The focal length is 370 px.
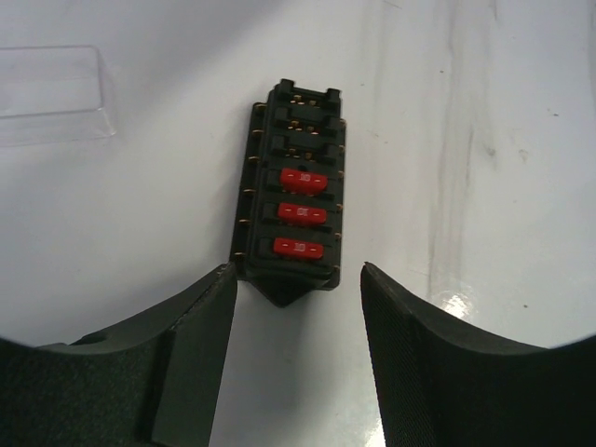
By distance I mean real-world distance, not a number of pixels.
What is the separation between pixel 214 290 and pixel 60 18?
0.620 ft

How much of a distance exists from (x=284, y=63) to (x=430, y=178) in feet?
0.36

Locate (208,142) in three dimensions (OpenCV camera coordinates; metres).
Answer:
(-0.047, -0.043, 0.190)

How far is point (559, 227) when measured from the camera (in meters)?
0.22

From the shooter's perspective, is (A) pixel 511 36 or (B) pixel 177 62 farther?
(A) pixel 511 36

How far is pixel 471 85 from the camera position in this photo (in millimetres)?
240

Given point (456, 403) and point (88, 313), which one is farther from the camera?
point (88, 313)

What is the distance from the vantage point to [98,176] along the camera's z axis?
17.3 cm

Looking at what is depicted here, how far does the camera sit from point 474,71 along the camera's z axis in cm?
24.4

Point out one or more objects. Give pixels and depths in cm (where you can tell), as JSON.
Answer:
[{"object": "fuse box", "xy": [293, 209], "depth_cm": 15.5}, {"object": "clear lid", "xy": [52, 93]}]

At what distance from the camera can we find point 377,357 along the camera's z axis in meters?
0.12

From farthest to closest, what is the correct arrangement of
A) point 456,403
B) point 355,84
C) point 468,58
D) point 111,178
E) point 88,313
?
1. point 468,58
2. point 355,84
3. point 111,178
4. point 88,313
5. point 456,403

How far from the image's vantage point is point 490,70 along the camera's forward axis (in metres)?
0.25

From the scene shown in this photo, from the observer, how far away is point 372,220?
0.635 feet

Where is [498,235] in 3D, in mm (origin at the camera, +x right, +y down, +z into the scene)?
(114, 6, 206)

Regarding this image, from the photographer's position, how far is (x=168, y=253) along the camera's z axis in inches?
6.62

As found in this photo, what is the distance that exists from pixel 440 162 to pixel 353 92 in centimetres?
6.7

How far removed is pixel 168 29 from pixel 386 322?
0.20m
